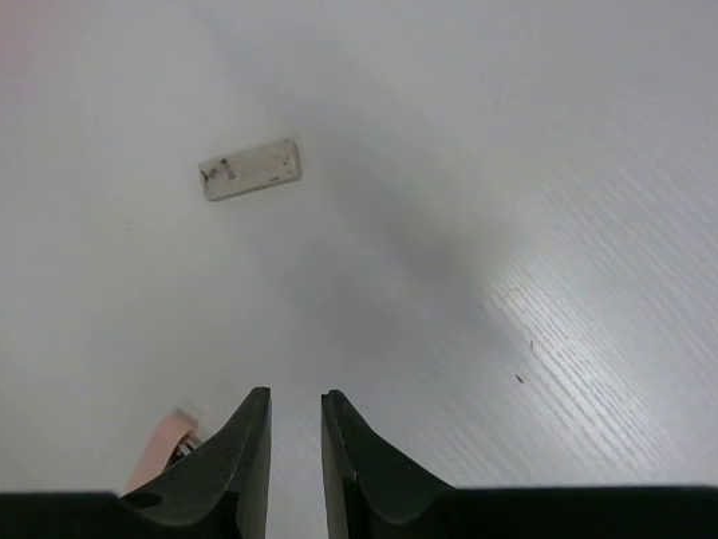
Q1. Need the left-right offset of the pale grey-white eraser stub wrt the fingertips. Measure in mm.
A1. left by 16 mm

